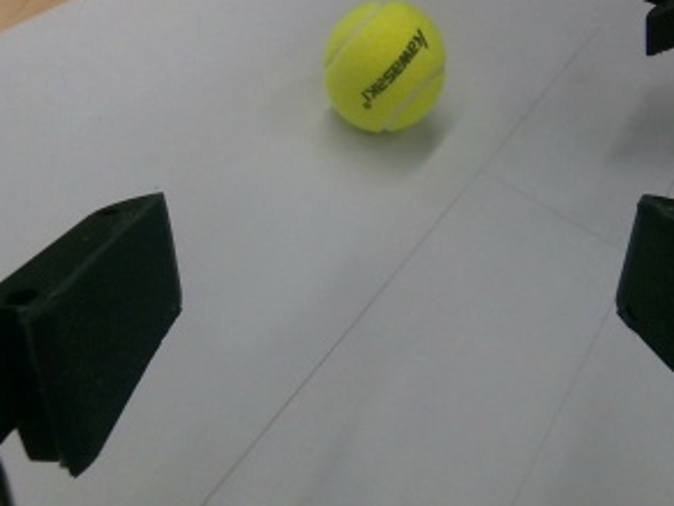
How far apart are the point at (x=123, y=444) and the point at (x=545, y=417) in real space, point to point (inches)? 6.5 in
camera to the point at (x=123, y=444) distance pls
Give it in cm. 18.8 cm
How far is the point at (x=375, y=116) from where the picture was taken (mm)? 260 mm
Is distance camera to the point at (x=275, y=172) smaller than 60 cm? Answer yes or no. Yes
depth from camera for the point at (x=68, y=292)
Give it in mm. 67 mm
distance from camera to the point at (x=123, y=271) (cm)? 8.0 cm
